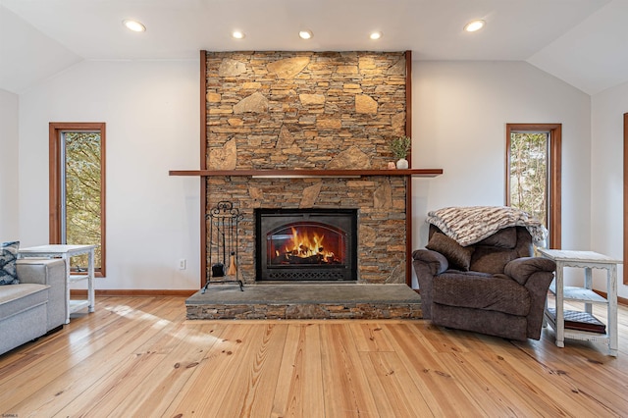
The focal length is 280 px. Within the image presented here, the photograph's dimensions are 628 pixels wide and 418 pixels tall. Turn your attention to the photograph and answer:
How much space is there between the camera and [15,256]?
227 cm

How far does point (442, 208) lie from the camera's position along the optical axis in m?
3.25

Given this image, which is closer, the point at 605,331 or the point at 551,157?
the point at 605,331

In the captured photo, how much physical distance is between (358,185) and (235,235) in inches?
59.3

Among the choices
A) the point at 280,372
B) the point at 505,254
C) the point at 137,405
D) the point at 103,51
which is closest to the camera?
the point at 137,405

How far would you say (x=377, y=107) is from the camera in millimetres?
3205

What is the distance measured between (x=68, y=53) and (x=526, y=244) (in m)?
5.09

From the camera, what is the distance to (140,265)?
330 cm

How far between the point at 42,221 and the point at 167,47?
2.46m

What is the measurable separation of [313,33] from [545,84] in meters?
2.79

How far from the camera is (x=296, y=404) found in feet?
4.87

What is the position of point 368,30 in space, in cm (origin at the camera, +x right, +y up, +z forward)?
(54, 177, 281)

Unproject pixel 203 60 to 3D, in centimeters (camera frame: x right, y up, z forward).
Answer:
(-123, 166, 316)

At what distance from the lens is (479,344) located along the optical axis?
85.4 inches

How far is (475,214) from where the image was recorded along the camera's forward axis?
2.70 m

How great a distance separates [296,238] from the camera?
3332 mm

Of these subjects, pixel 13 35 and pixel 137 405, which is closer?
pixel 137 405

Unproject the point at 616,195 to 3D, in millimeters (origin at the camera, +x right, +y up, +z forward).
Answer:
(3331, 146, 3111)

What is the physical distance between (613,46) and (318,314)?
374cm

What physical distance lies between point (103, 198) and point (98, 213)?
244 millimetres

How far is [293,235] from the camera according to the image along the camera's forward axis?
333 centimetres

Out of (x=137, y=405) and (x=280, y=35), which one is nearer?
(x=137, y=405)

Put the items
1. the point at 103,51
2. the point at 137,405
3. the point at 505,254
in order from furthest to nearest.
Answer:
1. the point at 103,51
2. the point at 505,254
3. the point at 137,405
